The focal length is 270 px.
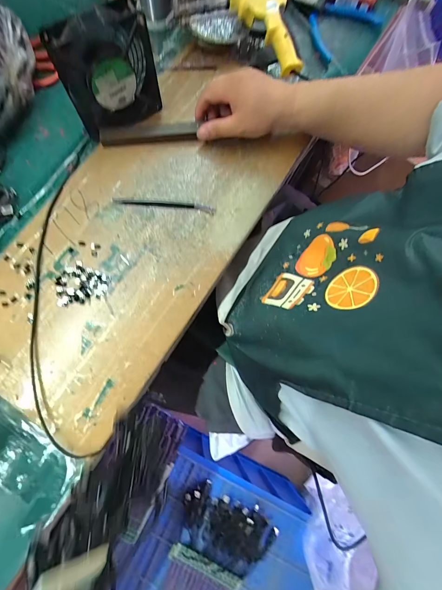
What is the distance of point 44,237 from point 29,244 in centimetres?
2.2

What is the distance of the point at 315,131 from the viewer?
0.42 metres

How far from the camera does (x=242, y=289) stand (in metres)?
0.38

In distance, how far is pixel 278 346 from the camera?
274mm

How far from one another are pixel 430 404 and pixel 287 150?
37.6cm

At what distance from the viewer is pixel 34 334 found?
0.32 m

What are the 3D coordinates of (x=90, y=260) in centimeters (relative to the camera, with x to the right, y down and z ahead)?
(-17.8, -4.7, 34.8)

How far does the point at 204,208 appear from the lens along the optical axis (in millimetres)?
384

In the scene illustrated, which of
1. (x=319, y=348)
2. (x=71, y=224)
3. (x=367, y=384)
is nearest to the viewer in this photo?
(x=367, y=384)

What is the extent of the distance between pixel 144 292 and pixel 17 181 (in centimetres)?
25.6

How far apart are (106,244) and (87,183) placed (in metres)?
0.10

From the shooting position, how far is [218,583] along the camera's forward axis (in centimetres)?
62.8

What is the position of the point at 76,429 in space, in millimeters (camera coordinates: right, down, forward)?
(-170, 158, 296)

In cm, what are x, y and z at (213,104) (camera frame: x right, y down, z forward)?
(-1.4, -26.5, 38.4)

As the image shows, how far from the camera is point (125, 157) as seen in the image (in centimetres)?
39.5

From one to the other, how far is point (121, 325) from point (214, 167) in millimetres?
265

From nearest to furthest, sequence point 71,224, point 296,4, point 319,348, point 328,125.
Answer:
point 319,348 < point 71,224 < point 328,125 < point 296,4

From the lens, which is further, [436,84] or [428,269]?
[436,84]

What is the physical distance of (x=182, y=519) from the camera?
66.6 centimetres

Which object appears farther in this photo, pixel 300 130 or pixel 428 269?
pixel 300 130

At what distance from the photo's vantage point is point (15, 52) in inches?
13.92

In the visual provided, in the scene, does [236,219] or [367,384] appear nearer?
[367,384]

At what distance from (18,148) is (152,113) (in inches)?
8.35
